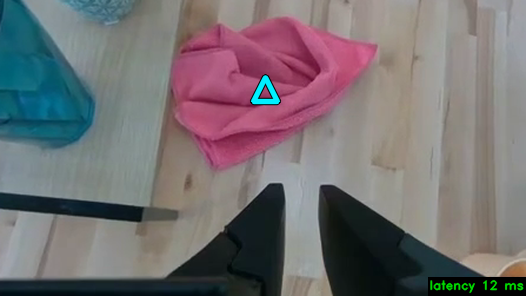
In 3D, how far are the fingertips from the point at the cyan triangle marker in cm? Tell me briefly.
I'd put it at 34.8 centimetres.

